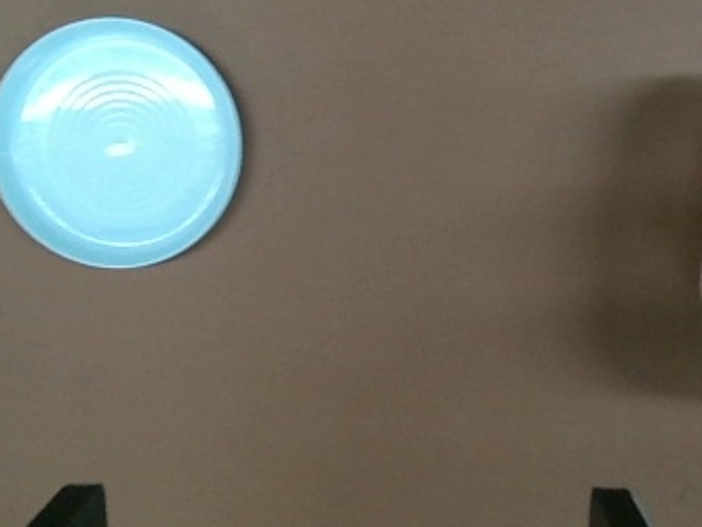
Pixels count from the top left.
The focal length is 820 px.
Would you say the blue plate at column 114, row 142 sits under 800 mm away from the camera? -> yes
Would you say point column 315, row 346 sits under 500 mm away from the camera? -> no
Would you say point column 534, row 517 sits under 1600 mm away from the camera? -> yes
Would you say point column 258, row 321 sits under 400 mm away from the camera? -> no
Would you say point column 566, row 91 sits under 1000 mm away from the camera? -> yes
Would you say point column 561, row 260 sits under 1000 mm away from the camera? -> yes
